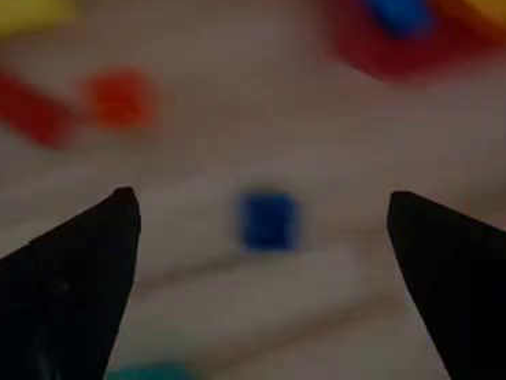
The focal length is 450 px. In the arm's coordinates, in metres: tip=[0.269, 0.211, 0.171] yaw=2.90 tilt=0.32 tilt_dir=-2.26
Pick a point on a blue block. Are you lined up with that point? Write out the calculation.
Blue block: at (270, 210)
Where the gripper would land: (209, 151)
Error right in the image ≈ 0.037 m
Error up in the image ≈ -0.036 m
Image right, in the arm's axes = (cos(yaw), sin(yaw)) = (cos(2.90), sin(2.90)) = (-0.971, 0.239)
Image up, in the arm's axes = (-sin(yaw), cos(yaw)) = (-0.239, -0.971)
Move = error right · image right + error up · image up = 0.037 · (-0.971, 0.239) + (-0.036) · (-0.239, -0.971) = (-0.027, 0.044) m
New position = tip + move = (0.269, 0.211) + (-0.027, 0.044) = (0.242, 0.255) m
Length of the move = √((-0.027)² + 0.044²) = 0.052 m
Lined up (within 0.02 m)? 0.052 ≥ 0.02, so no
